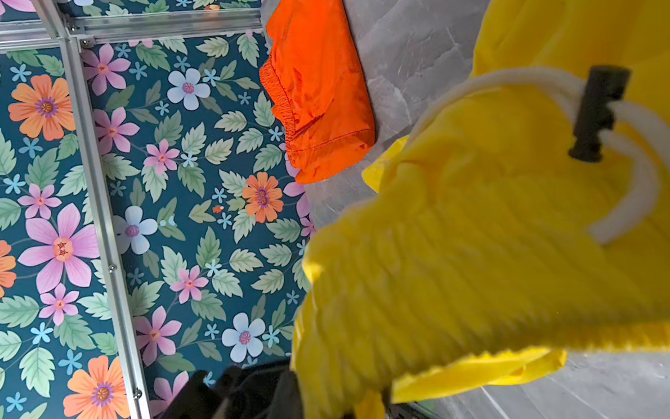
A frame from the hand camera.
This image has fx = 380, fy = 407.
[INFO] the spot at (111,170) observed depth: 0.710 m.
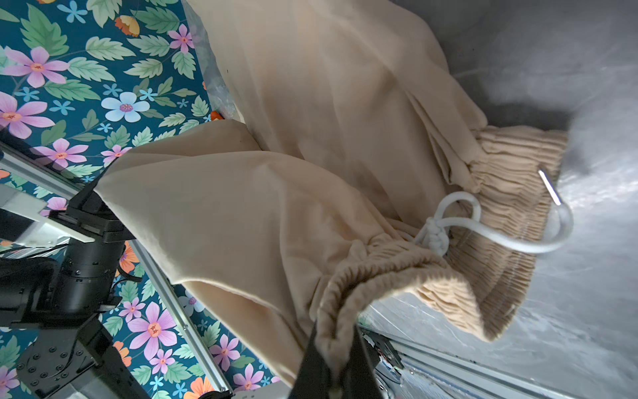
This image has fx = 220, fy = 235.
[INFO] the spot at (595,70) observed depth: 0.094 m.
